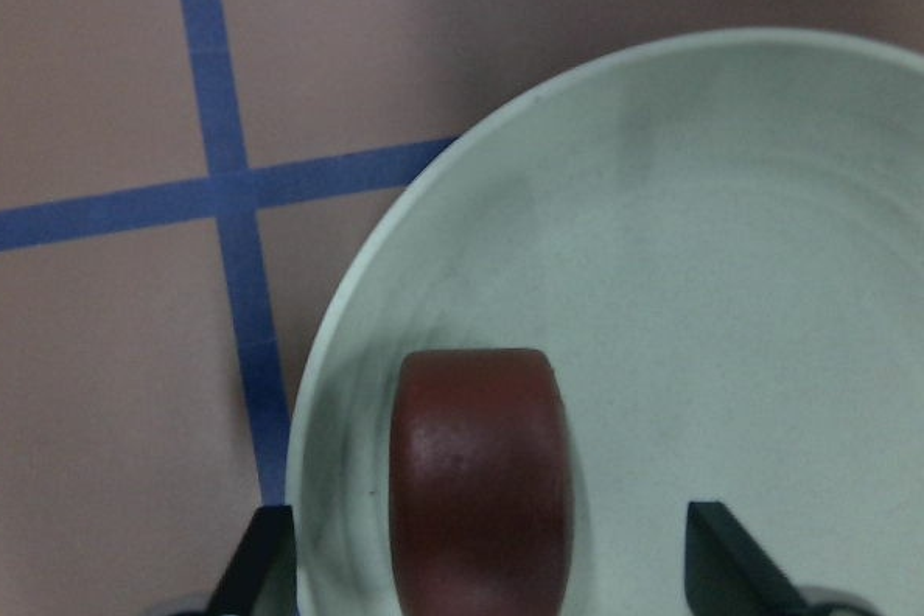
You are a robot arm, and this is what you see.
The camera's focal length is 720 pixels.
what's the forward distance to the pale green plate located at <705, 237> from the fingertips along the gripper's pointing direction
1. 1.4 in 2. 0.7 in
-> 2
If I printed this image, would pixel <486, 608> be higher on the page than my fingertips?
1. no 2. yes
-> 1
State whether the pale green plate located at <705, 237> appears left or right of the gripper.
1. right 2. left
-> 1
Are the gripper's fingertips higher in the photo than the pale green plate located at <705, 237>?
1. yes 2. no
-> 2
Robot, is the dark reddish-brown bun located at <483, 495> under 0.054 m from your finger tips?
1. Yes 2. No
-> 1
